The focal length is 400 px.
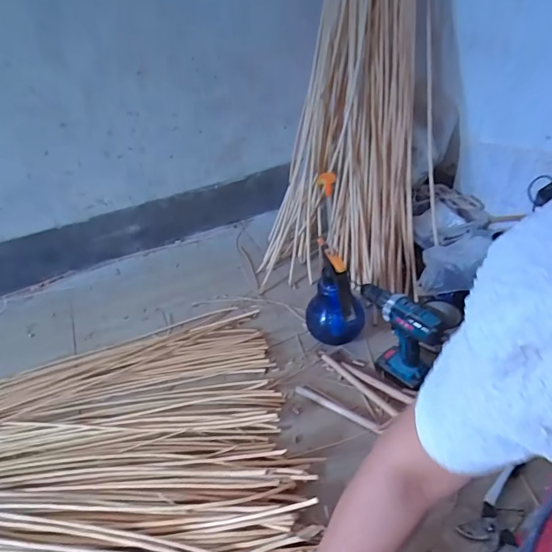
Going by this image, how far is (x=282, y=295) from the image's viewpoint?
1129mm

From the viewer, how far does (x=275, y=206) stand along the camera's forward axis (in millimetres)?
1443

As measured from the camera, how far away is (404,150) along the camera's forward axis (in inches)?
42.31

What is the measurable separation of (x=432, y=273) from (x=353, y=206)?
352mm

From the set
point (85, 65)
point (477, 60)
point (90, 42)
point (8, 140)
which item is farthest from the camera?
point (477, 60)

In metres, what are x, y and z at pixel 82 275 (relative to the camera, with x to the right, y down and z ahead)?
(-0.594, -0.003, 1.230)

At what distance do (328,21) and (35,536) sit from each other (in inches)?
50.55

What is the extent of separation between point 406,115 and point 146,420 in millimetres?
983

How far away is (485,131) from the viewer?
3.502 ft

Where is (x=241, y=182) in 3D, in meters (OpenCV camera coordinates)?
(-0.117, -0.312, 1.345)

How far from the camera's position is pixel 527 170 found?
38.58 inches

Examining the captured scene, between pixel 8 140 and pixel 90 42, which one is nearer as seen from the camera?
pixel 90 42

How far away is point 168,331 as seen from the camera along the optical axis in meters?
1.03

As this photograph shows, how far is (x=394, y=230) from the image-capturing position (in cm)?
107.5

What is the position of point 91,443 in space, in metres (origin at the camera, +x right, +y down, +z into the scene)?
(-0.369, 0.335, 0.802)

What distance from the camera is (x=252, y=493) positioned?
68.8 centimetres

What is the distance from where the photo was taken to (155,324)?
1064 mm

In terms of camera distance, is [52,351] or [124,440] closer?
[124,440]

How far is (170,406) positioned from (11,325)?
1.817ft

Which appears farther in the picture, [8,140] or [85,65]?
[8,140]

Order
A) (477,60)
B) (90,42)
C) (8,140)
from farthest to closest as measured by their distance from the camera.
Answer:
1. (477,60)
2. (8,140)
3. (90,42)

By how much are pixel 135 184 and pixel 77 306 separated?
0.38m

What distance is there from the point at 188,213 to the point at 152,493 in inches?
33.57
